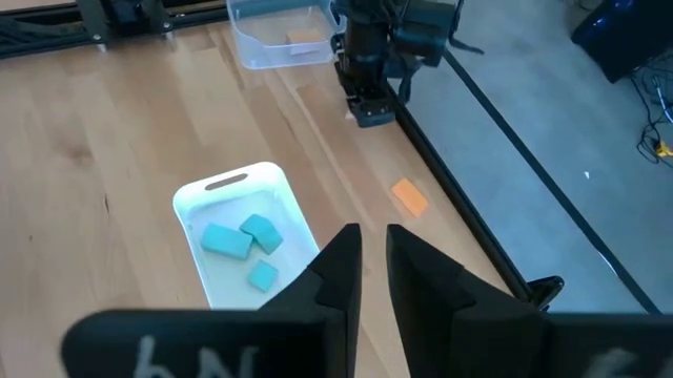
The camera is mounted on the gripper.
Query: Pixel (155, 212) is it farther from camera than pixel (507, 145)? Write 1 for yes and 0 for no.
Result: 0
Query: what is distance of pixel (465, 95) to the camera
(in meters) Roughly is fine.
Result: 2.0m.
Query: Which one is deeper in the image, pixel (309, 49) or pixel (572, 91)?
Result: Pixel (572, 91).
